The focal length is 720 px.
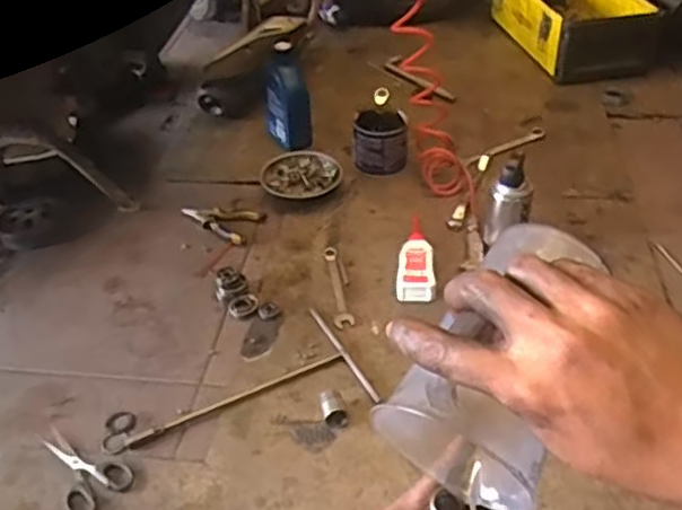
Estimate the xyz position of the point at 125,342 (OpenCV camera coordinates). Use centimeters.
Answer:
(-32.2, 13.1, 108.1)

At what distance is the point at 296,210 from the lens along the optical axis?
1.349m

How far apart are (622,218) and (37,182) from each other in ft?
3.674

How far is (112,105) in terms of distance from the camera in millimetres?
1751

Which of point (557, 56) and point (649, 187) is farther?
point (557, 56)

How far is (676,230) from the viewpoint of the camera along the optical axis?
4.297 feet

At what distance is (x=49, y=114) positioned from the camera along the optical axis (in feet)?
3.910

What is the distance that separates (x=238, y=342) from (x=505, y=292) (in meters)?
0.801

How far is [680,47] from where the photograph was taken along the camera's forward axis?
73.89 inches

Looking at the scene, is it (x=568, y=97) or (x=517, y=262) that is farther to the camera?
(x=568, y=97)

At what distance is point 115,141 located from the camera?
5.322ft

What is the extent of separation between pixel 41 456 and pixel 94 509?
4.74 inches

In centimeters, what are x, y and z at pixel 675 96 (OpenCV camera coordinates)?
(82.3, -39.0, 177.2)

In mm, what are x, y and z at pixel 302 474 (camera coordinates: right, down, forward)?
(-48, 271, 889)

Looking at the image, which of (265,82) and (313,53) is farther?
(313,53)

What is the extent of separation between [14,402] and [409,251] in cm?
63.3

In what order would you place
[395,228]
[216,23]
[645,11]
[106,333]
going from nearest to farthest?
[106,333] < [395,228] < [645,11] < [216,23]

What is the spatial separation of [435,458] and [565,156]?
1.181 m

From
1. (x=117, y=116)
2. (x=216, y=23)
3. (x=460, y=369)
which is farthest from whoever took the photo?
(x=216, y=23)

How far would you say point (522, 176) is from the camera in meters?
1.141

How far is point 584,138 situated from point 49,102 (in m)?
1.097

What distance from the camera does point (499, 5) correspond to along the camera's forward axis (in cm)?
215.8

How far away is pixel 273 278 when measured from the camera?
118.9 cm
